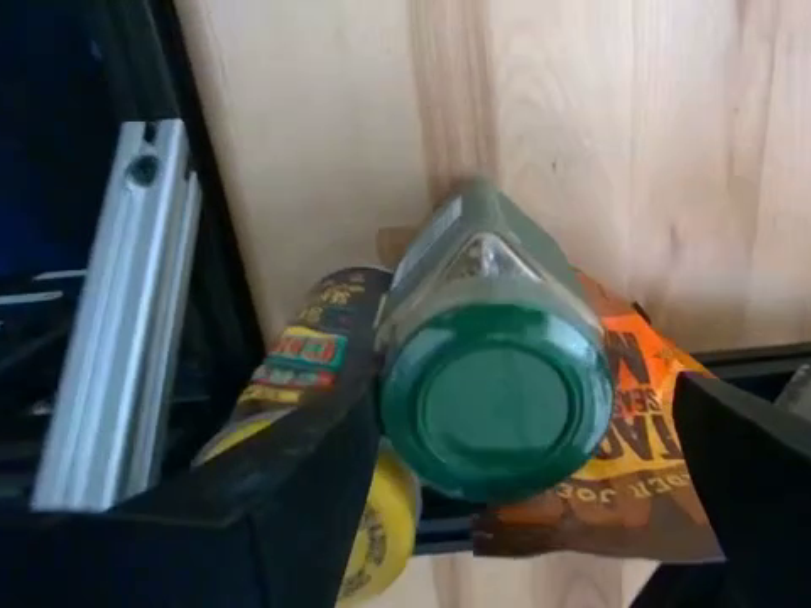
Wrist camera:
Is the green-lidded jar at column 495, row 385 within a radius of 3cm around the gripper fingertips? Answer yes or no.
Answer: yes
